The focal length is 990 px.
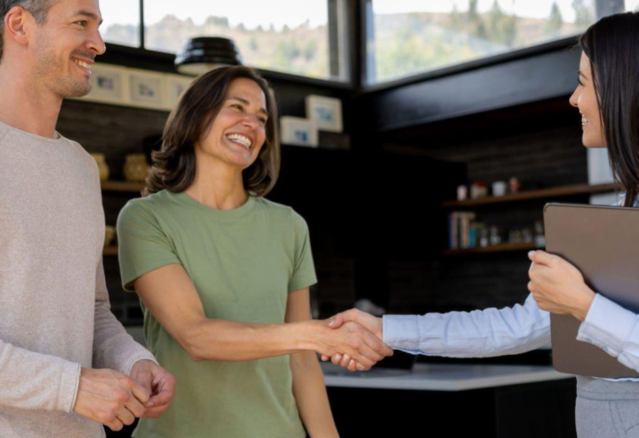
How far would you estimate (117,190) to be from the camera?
609 centimetres

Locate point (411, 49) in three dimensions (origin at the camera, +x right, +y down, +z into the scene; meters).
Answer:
(0.68, -1.25, 7.28)

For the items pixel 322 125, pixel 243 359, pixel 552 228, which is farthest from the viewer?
pixel 322 125

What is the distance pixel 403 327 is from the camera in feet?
5.61

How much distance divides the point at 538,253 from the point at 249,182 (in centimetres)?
74

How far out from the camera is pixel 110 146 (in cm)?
626

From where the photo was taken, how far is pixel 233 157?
71.8 inches

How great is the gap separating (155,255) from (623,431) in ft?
2.68

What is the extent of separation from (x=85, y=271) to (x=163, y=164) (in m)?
0.42

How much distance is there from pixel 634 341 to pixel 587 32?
49cm

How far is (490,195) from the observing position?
7414 mm

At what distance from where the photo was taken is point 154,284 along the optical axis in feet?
5.56

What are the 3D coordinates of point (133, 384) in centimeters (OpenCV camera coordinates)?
(-25, 22, 133)

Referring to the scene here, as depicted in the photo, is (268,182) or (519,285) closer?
(268,182)

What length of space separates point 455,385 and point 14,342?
2.73m

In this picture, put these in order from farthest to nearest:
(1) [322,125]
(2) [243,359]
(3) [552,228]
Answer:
(1) [322,125] > (2) [243,359] > (3) [552,228]

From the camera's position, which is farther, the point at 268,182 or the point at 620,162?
the point at 268,182

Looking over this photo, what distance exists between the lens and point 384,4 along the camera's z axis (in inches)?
293

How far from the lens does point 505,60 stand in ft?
21.3

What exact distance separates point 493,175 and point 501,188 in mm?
454

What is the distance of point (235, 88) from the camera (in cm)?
186

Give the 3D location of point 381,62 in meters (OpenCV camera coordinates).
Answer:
(0.47, -1.20, 7.51)

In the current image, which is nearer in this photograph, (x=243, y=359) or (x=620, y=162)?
(x=620, y=162)
